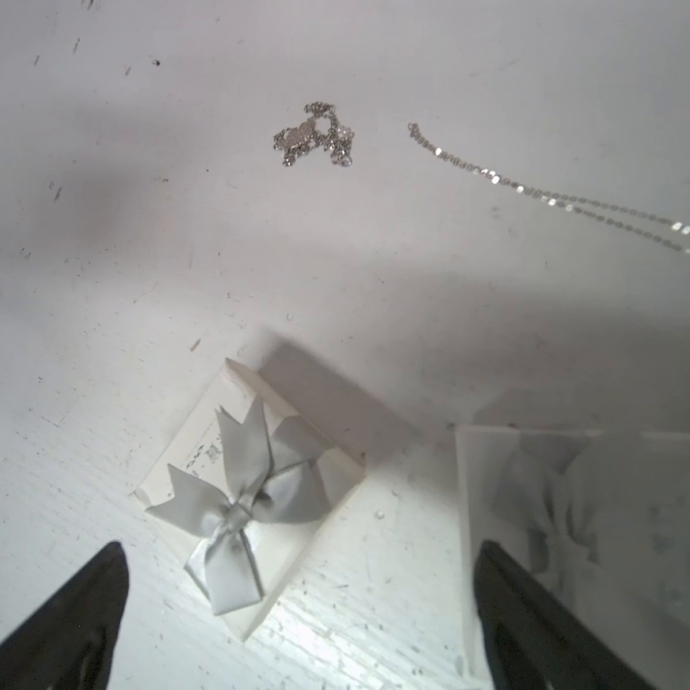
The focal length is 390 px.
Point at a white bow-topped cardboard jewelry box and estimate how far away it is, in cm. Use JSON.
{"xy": [279, 542], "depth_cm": 14.9}
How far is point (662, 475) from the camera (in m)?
0.117
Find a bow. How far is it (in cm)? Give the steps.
Position in the image: (275, 487)
Edges: (186, 570), (302, 417)
Apparent size = sqrt((302 - 186)**2 + (570 - 417)**2) = 192 px
Physical size ~ 7.7 cm
Depth = focal length * physical size / apparent size = 390 * 7.7 / 192 = 15.6 cm
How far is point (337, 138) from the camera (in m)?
0.216
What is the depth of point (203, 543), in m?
0.159
